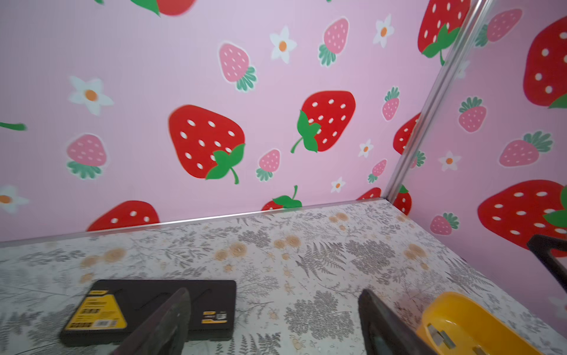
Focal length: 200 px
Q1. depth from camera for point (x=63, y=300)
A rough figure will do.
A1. 34 cm

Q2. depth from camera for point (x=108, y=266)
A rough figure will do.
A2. 40 cm

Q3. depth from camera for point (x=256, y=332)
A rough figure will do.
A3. 34 cm

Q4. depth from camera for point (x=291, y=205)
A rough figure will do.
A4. 68 cm

